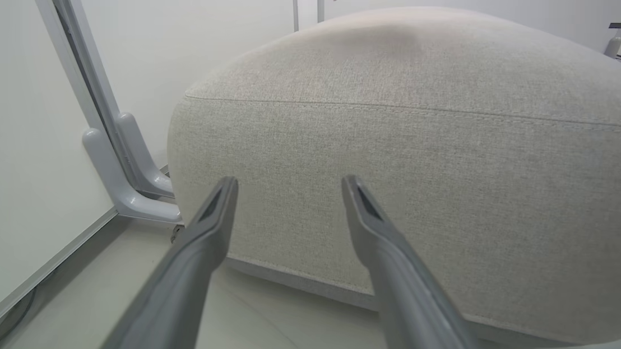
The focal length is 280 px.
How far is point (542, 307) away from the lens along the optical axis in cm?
25.4

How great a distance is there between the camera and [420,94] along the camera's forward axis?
237mm

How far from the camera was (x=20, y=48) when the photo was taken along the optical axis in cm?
34.3

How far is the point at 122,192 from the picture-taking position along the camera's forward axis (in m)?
0.535

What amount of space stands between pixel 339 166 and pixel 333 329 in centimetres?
28.2

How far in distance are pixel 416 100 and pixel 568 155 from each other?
0.381 ft

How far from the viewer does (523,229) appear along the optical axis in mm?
224

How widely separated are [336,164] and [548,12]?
132.4cm

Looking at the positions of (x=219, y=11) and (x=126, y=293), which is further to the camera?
(x=219, y=11)

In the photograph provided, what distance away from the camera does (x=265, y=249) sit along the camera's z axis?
0.340 metres

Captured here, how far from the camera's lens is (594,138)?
0.648ft

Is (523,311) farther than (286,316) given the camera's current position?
No

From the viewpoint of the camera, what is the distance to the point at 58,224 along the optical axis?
16.90 inches

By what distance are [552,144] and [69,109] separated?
0.632 metres

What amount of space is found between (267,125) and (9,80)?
0.393 m

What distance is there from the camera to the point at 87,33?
1.418 ft

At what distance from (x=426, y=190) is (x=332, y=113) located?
10.6 centimetres

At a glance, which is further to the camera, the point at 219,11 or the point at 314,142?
the point at 219,11

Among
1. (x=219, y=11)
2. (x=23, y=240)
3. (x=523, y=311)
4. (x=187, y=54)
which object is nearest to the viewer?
(x=523, y=311)

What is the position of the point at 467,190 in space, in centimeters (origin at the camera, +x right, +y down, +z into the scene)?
(12.8, 1.3, 22.6)

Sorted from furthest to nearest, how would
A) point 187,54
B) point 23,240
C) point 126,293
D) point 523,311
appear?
point 187,54
point 126,293
point 23,240
point 523,311

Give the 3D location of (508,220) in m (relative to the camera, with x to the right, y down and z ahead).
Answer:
(0.160, 0.038, 0.225)

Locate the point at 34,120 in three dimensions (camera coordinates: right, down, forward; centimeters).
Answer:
(-41.9, -8.2, 37.6)
